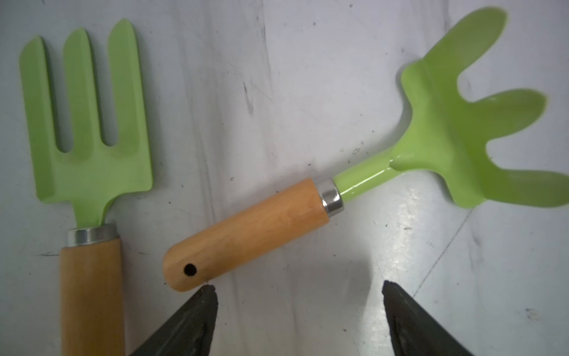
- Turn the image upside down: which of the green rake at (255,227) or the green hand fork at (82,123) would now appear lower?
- the green hand fork
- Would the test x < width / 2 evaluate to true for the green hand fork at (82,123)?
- yes
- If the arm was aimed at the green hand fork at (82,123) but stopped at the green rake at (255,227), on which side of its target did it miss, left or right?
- right
